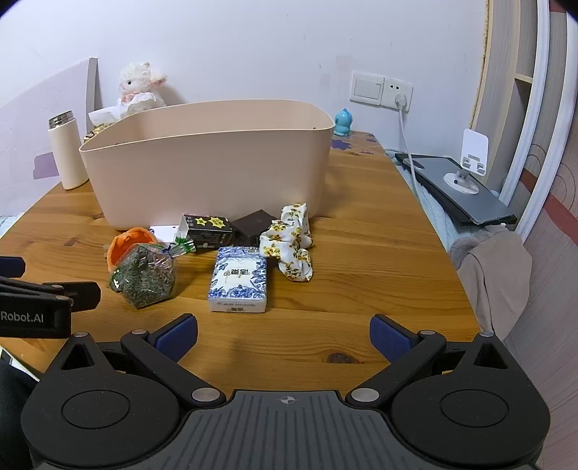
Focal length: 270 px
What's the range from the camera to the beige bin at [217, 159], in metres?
Its depth is about 0.237 metres.
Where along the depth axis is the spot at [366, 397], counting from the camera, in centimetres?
About 5.6 centimetres.
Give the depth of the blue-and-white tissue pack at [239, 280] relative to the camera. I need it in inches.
Maybe 8.6 inches.
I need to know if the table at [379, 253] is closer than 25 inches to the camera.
Yes.
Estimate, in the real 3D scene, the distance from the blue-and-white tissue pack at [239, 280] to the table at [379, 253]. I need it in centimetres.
The distance is about 15.9 centimetres.
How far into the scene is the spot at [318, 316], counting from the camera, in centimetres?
22.1 centimetres.
